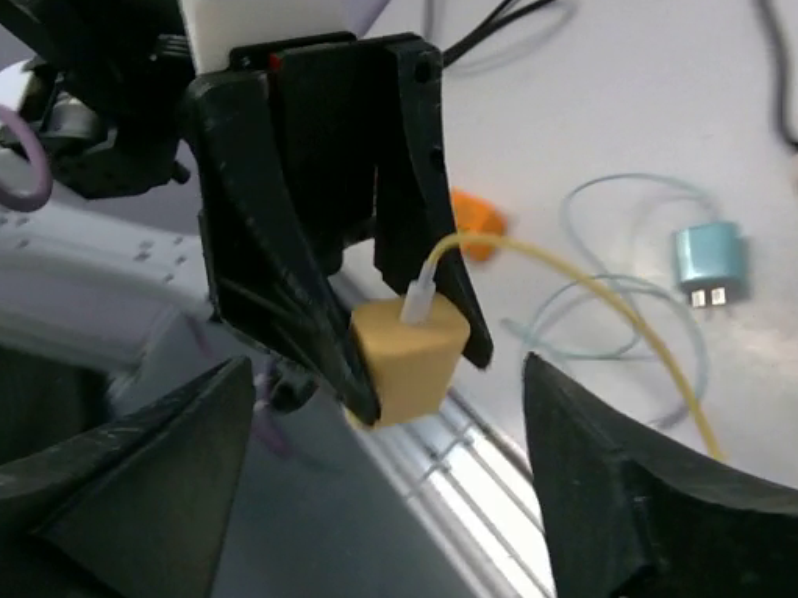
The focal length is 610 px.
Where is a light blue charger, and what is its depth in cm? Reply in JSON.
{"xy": [711, 261], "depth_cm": 41.1}
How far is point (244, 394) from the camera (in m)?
0.139
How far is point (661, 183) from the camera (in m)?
0.482
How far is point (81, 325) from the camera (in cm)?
80.3
